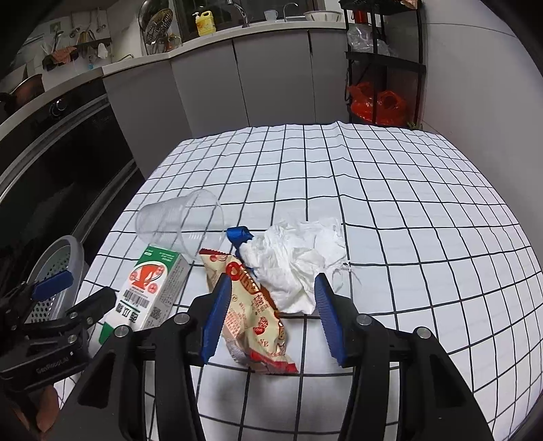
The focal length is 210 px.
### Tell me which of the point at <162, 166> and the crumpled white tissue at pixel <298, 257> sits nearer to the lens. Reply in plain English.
From the camera's viewpoint, the closer of the point at <162, 166> and the crumpled white tissue at pixel <298, 257> is the crumpled white tissue at pixel <298, 257>.

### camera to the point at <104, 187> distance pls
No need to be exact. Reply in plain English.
Relative to the camera, the point at <104, 187> sits at a depth of 51 cm.

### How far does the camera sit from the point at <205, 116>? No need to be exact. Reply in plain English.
Measured from the camera, the point at <205, 116> is 99 cm away.

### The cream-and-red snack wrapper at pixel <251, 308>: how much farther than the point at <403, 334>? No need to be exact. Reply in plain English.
The distance from the camera to the cream-and-red snack wrapper at pixel <251, 308> minus the distance to the point at <403, 334> comes out to 8 cm.

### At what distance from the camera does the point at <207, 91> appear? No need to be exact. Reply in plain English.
The image puts the point at <207, 91> at a depth of 87 cm.

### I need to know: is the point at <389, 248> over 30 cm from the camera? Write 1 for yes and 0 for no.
0

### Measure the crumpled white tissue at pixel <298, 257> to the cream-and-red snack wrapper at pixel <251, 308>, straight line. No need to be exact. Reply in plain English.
In the real scene, the crumpled white tissue at pixel <298, 257> and the cream-and-red snack wrapper at pixel <251, 308> are separated by 5 cm, point to point.

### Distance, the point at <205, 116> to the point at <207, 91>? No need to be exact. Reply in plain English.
The straight-line distance between the point at <205, 116> and the point at <207, 91> is 15 cm.

